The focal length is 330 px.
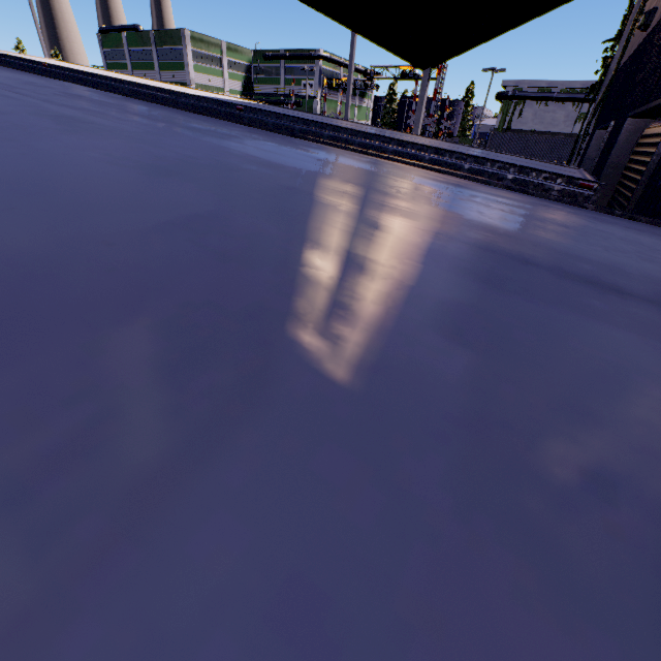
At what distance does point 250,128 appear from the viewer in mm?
2385

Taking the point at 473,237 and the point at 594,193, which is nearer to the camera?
the point at 473,237

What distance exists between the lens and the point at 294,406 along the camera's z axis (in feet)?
1.02

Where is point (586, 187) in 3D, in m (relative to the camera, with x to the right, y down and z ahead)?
(2.66, -1.49, 3.44)

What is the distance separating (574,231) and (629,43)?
43.4ft

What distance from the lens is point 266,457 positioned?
26 centimetres

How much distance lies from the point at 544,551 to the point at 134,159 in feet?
4.25

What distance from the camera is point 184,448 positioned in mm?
257

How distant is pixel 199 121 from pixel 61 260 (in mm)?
2285

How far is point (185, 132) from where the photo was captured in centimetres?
169

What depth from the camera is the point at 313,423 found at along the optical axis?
296mm

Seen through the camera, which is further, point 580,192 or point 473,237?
point 580,192

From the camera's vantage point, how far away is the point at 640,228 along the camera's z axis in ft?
4.78

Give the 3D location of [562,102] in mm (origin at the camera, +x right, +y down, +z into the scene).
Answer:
(31483, -30922, 44875)

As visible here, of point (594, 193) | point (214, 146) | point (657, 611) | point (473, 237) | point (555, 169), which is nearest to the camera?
point (657, 611)

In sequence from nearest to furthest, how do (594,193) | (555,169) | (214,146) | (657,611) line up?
(657,611) < (214,146) < (594,193) < (555,169)

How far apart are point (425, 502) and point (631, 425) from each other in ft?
0.93

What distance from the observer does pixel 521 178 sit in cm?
367

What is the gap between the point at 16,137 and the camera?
1017mm

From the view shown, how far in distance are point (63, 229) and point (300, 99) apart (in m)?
79.2

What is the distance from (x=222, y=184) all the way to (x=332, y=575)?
99cm

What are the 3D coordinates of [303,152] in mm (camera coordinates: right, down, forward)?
(-147, -959, 1778)

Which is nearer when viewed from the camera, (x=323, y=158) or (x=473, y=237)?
(x=473, y=237)
